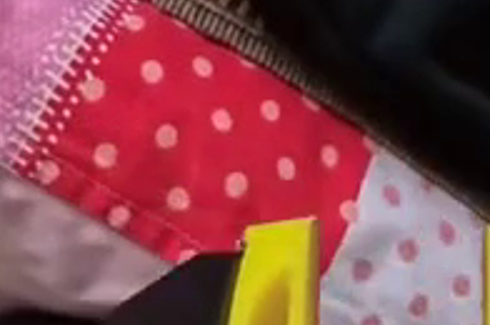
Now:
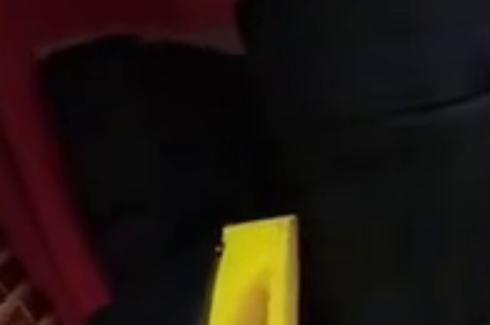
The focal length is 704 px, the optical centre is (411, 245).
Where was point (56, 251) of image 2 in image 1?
out of view
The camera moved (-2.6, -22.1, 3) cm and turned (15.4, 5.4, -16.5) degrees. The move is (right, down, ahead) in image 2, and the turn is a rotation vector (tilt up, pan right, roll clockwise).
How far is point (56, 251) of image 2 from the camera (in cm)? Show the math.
In image 1: out of view, so can't triangulate
Depth ≈ 22.9 cm
